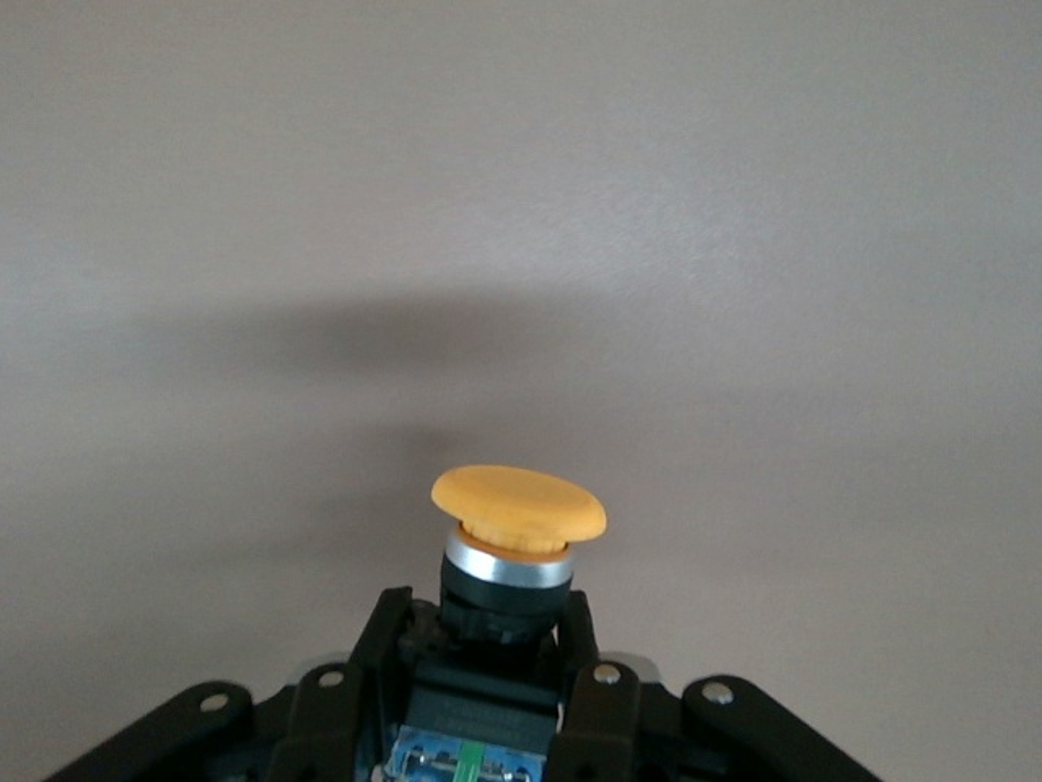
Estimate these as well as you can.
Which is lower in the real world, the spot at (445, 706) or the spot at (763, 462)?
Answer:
It's the spot at (763, 462).
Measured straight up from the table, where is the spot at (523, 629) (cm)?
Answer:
It's 12.6 cm up.
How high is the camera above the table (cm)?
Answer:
The camera is at 24.9 cm.
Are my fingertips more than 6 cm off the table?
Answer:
Yes
